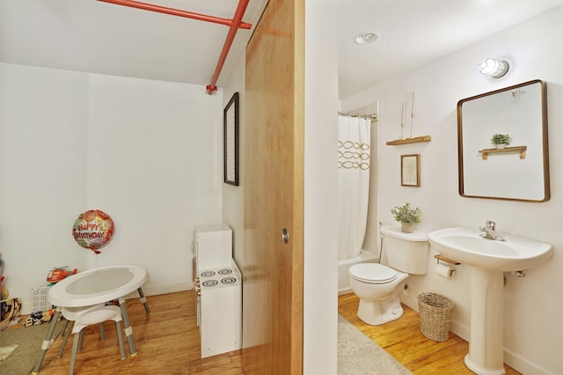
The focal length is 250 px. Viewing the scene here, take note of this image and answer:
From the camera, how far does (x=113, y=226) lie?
261 cm

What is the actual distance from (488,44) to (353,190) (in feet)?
5.49

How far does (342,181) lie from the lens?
113 inches

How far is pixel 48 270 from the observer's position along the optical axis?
2430 mm

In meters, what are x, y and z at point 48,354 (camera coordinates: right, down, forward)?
(-1.72, 1.23, 1.86)

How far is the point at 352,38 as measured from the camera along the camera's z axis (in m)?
1.91

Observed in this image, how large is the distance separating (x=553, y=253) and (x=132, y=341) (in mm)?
2895

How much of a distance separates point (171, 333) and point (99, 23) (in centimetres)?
242

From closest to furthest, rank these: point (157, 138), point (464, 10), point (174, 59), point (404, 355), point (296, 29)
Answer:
point (296, 29)
point (464, 10)
point (404, 355)
point (174, 59)
point (157, 138)

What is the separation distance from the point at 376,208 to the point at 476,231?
1116mm

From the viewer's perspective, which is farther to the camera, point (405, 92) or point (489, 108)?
point (405, 92)

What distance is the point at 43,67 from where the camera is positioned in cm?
238

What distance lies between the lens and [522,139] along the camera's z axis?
5.61 ft

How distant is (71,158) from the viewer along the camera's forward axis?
249 cm

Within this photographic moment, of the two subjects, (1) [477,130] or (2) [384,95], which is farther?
(2) [384,95]

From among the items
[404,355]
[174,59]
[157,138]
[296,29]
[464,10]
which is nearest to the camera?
[296,29]

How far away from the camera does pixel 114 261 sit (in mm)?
2643

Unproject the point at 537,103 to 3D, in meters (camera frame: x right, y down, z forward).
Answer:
(1.66, -0.54, 1.63)

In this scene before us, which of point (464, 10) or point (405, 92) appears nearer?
point (464, 10)

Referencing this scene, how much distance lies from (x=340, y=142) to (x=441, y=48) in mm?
1182

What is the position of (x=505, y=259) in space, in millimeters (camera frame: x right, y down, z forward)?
(1279, 410, 1435)

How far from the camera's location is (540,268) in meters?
1.62

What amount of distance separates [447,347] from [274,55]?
94.9 inches
